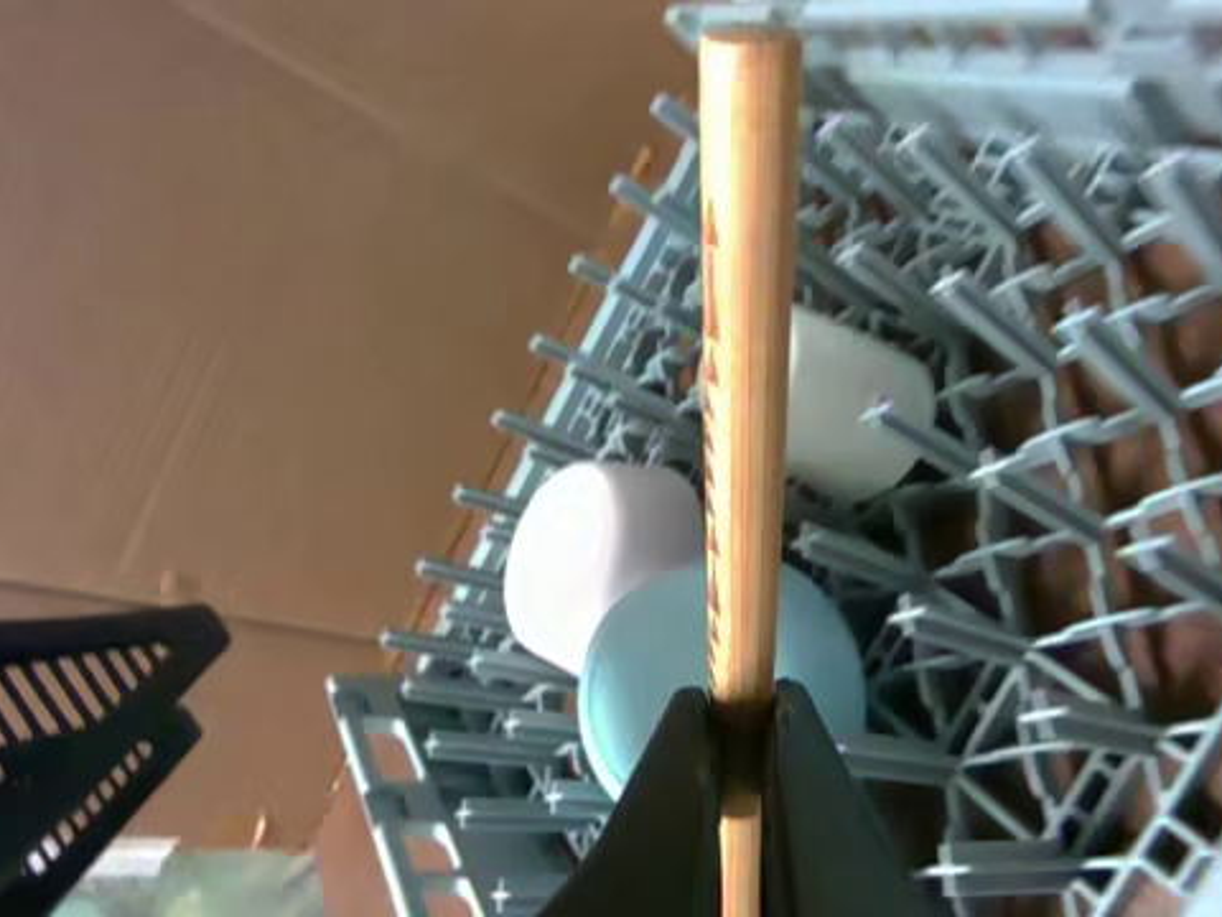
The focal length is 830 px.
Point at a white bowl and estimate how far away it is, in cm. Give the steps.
Pixel: (609, 531)
Opposite edges: (510, 624), (673, 471)
Size in the image = √((673 − 510)² + (624 − 471)²) = 224 px
Physical size ≈ 11.3 cm
Depth = focal length × physical size ÷ size in the image = 830 × 11.3 ÷ 224 = 41.9 cm
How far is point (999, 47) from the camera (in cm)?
35.7
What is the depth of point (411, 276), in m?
0.603
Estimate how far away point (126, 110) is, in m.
0.491
